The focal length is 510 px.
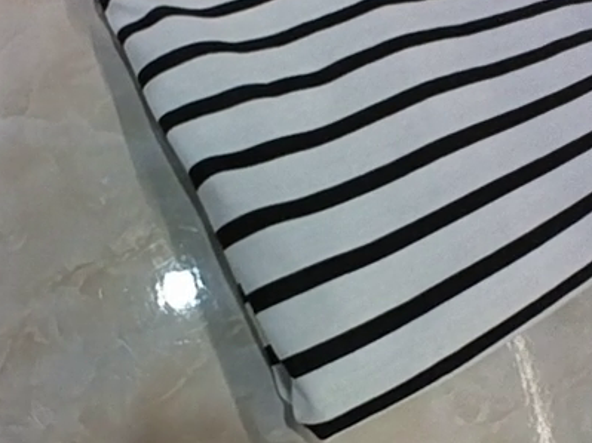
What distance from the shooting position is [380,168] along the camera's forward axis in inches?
5.72

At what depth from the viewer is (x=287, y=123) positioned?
14.4 centimetres

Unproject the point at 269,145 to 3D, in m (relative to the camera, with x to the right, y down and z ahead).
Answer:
(-0.007, -0.021, 0.140)

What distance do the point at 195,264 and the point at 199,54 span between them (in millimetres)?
63

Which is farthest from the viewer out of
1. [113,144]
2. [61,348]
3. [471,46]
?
[471,46]

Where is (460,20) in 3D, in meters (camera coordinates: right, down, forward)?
(0.063, -0.076, 0.174)

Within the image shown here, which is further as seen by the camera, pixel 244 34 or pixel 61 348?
pixel 244 34

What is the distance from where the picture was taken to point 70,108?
145 mm

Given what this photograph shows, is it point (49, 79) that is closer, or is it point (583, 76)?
point (49, 79)

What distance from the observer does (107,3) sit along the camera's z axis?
0.146 meters

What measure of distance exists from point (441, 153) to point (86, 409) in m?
0.127

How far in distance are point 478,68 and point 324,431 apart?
13.1 centimetres

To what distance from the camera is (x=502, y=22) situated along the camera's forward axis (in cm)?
18.0

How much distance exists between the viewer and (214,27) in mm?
150

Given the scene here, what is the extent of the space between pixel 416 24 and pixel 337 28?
3.0cm

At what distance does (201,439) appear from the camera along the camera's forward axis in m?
0.124

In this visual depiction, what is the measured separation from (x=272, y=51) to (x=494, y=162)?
0.258 ft

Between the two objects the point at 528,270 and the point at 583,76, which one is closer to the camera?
the point at 528,270

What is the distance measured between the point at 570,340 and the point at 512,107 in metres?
0.083

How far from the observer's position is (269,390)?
0.433 ft

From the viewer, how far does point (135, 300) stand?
13.2 centimetres

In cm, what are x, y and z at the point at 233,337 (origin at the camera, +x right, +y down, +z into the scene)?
(-1.7, 3.2, 13.4)

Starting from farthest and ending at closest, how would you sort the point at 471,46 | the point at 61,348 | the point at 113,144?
the point at 471,46, the point at 113,144, the point at 61,348
